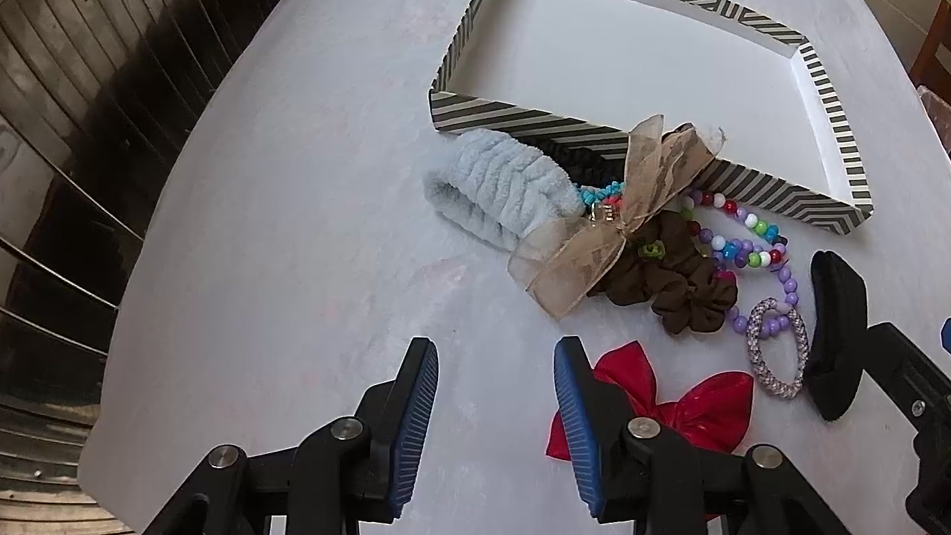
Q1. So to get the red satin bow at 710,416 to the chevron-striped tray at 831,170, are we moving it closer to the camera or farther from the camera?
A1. farther

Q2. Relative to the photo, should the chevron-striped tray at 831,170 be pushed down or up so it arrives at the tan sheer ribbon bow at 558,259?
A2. down

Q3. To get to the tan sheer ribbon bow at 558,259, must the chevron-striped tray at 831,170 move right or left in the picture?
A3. left

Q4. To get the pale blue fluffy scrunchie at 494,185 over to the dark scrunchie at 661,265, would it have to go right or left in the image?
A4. right

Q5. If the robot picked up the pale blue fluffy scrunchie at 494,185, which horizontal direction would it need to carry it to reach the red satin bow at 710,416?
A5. right

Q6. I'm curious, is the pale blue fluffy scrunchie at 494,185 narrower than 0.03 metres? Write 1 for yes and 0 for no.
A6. 0

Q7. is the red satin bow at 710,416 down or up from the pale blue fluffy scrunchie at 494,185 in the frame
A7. down

